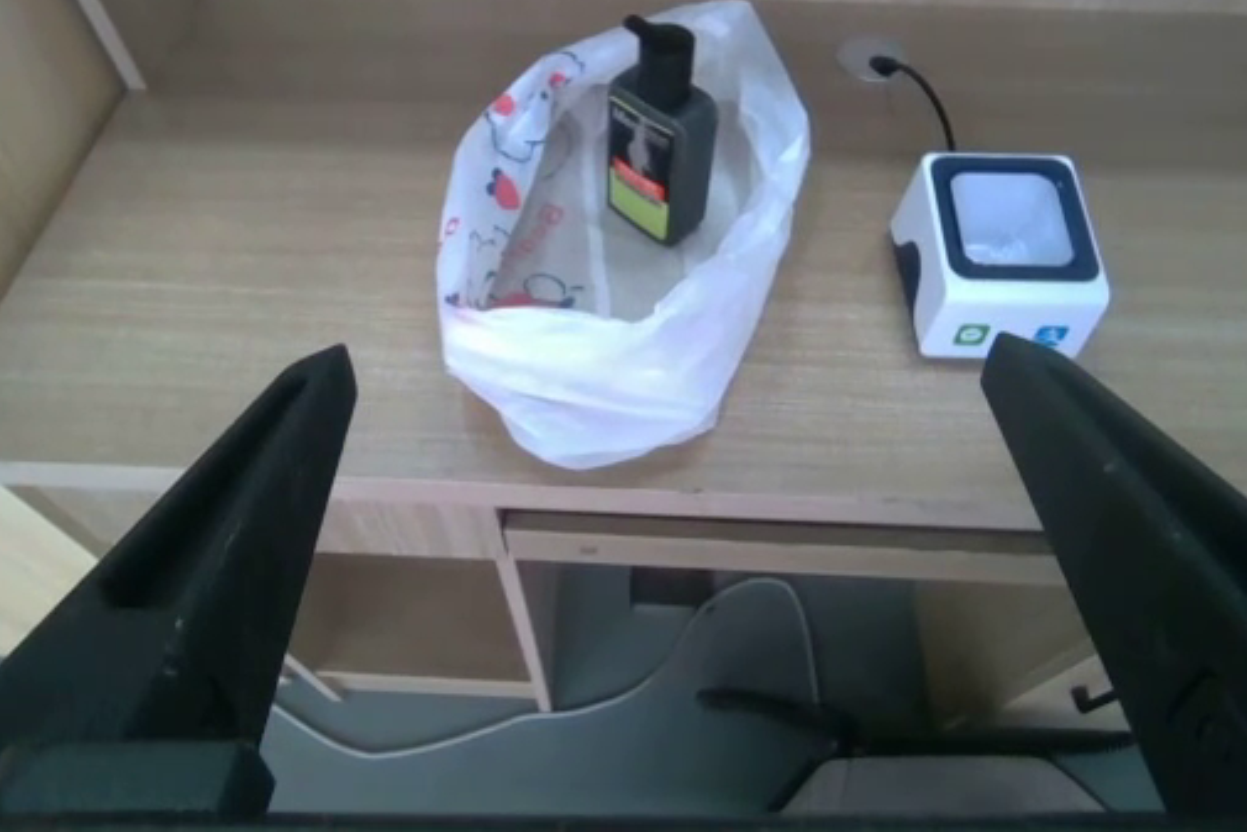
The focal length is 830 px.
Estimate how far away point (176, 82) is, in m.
0.639
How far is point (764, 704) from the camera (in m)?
1.059
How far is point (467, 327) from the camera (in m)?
0.396
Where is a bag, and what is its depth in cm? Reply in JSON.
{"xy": [598, 322], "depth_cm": 38.5}
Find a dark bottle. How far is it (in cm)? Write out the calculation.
Position in the image: (665, 112)
Edges: (658, 240), (667, 25)
Apparent size = sqrt((667 - 658)^2 + (240 - 25)^2) = 215 px
Real size: about 13.2 cm
Depth = focal length * real size / apparent size = 830 * 13.2 / 215 = 51.0 cm
